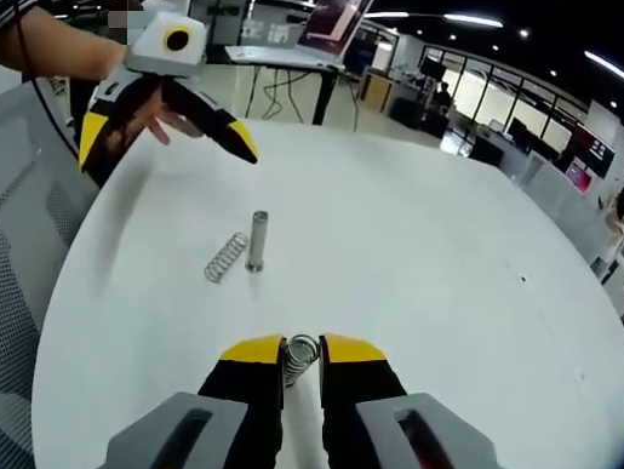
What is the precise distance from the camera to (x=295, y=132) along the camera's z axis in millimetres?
505

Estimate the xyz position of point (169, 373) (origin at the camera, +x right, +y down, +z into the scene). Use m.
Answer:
(-0.091, 0.092, 0.130)

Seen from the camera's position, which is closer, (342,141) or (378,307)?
(378,307)

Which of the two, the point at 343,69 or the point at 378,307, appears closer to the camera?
the point at 378,307

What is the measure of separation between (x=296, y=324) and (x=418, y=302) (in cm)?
12.4

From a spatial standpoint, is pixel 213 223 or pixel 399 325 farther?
pixel 213 223

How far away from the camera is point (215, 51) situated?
12.894 ft

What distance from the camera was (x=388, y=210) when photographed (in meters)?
0.350

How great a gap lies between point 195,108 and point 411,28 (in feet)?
22.189

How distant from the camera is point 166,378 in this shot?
0.127 m

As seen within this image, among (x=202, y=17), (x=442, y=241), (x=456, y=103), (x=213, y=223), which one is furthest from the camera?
(x=456, y=103)

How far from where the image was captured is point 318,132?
53.8cm

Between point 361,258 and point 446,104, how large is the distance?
5.496 meters

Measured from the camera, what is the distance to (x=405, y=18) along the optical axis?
405.4 centimetres

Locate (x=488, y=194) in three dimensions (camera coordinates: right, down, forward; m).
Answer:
(0.473, -0.100, 0.561)

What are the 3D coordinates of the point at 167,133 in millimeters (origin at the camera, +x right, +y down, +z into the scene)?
(-262, -184, 392)

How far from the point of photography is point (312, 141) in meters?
0.491

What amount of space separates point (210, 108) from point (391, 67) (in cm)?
608.5

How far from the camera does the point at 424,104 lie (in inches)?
164.45

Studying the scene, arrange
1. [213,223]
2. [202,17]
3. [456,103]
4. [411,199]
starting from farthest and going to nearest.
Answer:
[456,103], [202,17], [411,199], [213,223]

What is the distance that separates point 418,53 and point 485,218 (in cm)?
643.4

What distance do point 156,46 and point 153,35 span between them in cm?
1.2

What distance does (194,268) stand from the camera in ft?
0.663
